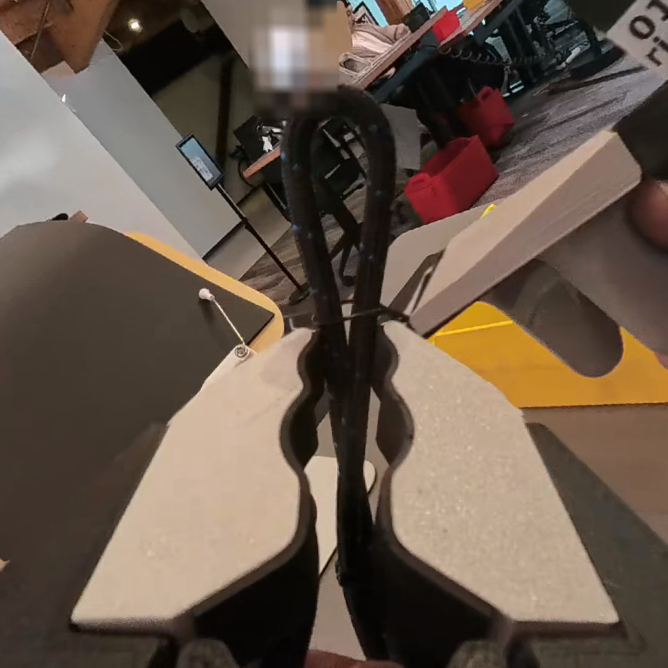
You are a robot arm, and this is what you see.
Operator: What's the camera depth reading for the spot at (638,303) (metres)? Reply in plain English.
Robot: In camera coordinates, the spot at (638,303) has a depth of 0.133 m.
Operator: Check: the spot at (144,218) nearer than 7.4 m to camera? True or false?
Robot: True.
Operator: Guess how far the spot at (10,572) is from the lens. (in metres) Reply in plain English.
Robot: The estimated depth of the spot at (10,572) from the camera is 0.067 m.
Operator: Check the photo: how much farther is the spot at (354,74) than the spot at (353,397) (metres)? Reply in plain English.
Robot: Taking the spot at (353,397) as the reference, the spot at (354,74) is farther away by 2.610 m.
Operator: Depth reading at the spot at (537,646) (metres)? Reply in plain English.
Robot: The range from the camera to the spot at (537,646) is 0.057 m.
